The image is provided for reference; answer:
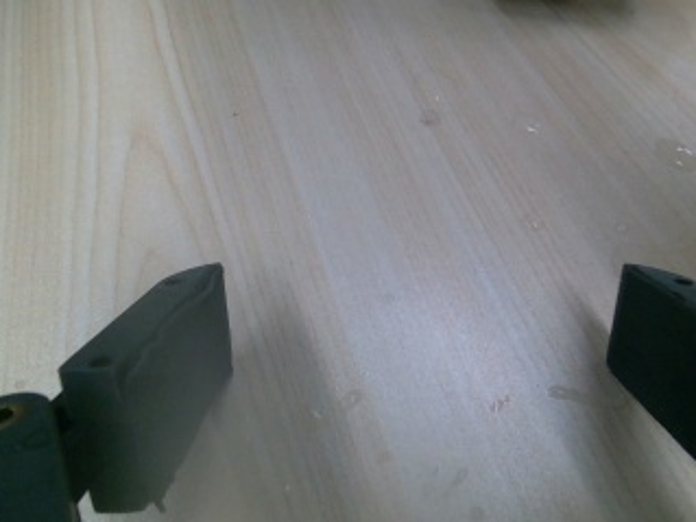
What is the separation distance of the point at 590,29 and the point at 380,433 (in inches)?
5.65

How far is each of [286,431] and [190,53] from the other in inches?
4.79

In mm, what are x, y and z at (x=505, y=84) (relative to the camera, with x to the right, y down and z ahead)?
(47, -53, 140)

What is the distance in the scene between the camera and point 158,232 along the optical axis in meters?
0.121

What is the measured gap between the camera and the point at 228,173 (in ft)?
0.422

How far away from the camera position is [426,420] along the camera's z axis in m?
0.095

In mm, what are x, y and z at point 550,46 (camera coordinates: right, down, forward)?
(65, -68, 147)

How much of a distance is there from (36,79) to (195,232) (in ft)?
0.270

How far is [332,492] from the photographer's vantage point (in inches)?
3.54

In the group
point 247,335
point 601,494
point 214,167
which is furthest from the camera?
point 214,167

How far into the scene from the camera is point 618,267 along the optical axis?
0.109 metres

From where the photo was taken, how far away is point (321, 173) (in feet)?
0.417

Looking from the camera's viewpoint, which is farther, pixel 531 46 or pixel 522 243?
pixel 531 46

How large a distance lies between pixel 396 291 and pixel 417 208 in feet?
0.079

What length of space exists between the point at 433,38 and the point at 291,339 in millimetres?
108

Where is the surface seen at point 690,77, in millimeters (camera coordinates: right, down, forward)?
(104, -56, 137)

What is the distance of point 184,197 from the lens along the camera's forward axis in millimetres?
126

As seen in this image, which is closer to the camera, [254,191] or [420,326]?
[420,326]

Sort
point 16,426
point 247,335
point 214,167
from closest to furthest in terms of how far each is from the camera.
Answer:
point 16,426 < point 247,335 < point 214,167

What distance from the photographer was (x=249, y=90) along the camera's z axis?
14.4cm

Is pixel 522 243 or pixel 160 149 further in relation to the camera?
pixel 160 149

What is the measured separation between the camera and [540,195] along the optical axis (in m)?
0.120

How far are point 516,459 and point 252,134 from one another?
105 mm
